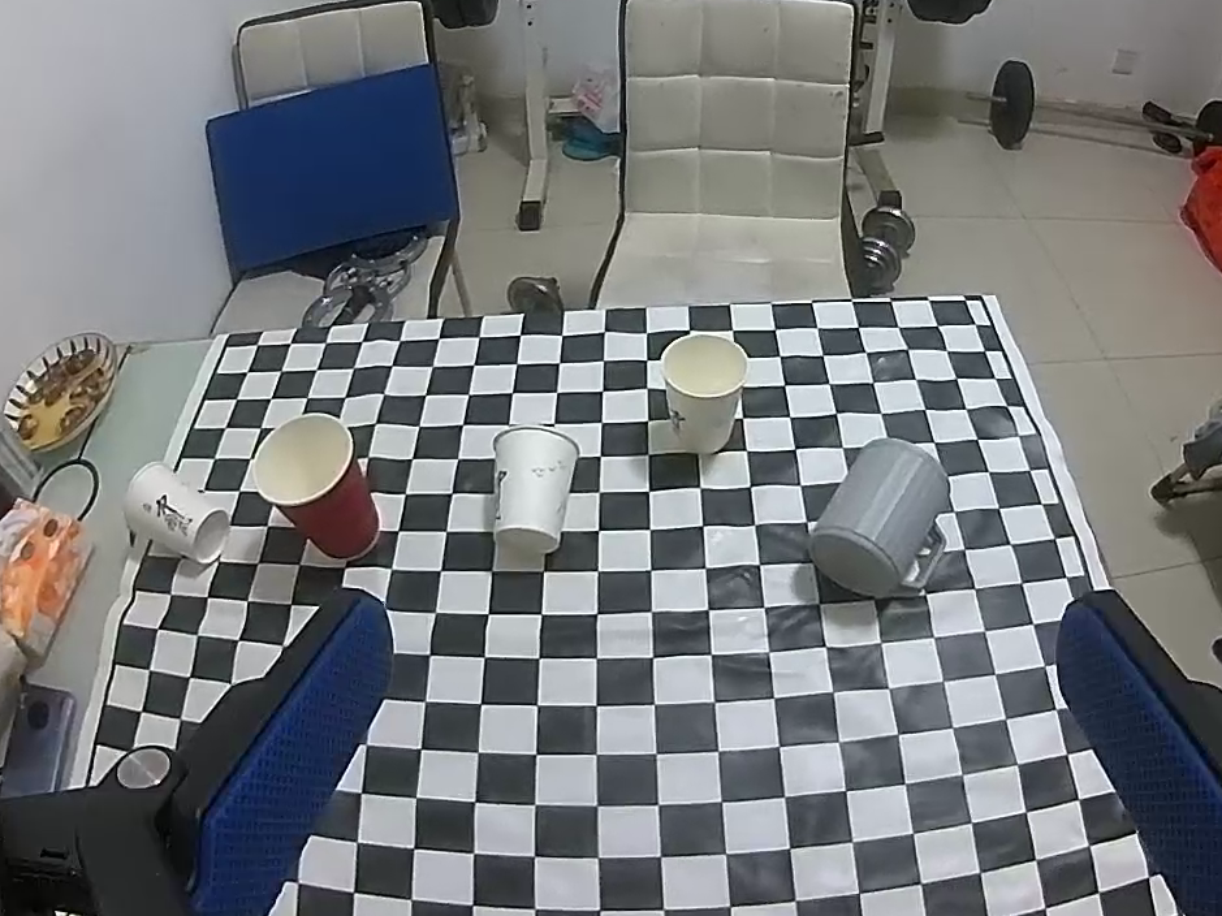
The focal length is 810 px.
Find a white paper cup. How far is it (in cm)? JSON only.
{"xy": [536, 461], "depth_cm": 63.9}
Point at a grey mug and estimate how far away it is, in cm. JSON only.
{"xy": [876, 538], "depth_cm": 58.6}
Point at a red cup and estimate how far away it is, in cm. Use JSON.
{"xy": [306, 467], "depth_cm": 57.9}
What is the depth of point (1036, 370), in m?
1.84
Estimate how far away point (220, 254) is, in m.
1.29
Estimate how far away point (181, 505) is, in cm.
58.9
